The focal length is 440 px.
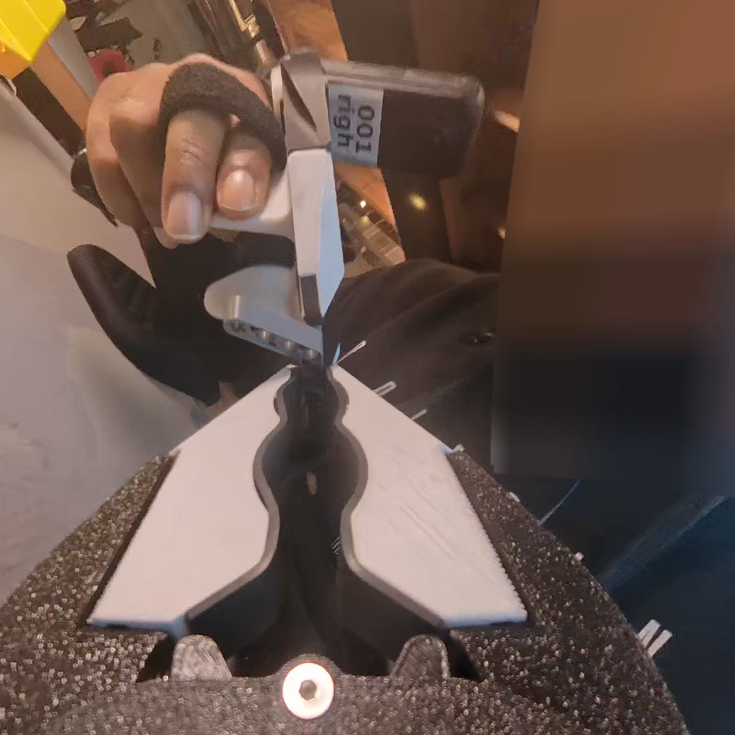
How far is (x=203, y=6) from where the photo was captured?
495.2 centimetres

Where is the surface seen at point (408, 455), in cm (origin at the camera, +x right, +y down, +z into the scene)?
(0.8, 2.0, 9.6)

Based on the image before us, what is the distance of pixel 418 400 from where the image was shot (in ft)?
1.039

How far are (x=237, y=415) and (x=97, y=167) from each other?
0.152 m

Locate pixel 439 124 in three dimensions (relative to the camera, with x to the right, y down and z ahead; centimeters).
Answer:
(3.4, -12.0, 24.3)

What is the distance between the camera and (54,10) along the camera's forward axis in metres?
0.380

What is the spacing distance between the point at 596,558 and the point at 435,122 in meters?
0.241

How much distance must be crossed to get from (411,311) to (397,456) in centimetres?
28.9

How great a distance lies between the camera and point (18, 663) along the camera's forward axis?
4.9cm

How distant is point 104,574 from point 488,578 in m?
0.061

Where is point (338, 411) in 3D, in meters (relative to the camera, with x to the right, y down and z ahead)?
(-0.009, 0.013, 0.122)

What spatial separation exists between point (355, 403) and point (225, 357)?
0.315 metres

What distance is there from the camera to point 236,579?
0.207 ft

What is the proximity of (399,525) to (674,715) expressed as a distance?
4.2 cm

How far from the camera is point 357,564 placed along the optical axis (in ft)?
0.226

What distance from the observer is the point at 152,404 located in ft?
0.972

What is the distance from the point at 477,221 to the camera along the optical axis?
5029 mm

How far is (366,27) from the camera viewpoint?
152.94 inches
